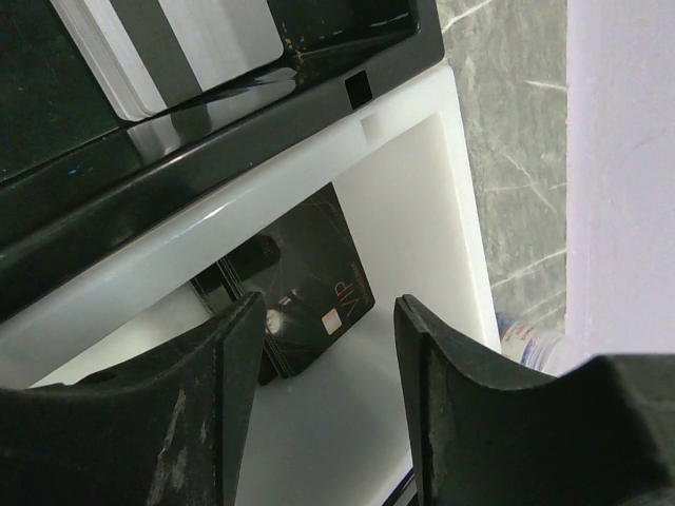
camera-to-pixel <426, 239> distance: 151 mm
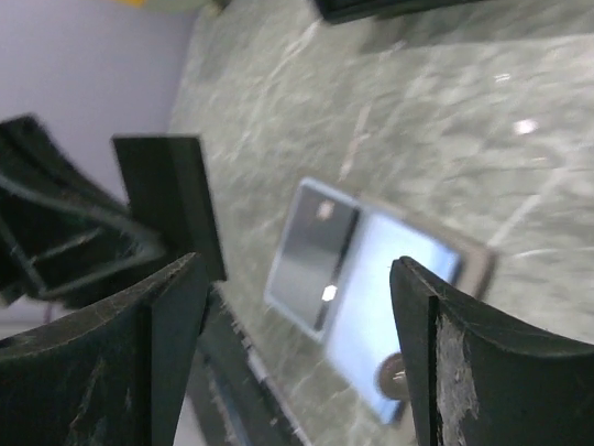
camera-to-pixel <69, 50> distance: 640 mm
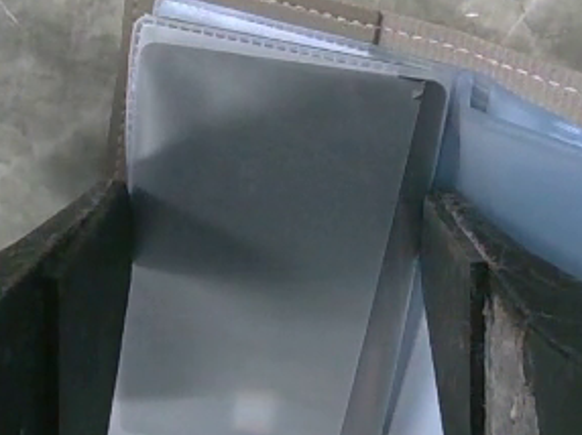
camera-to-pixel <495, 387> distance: 94 mm
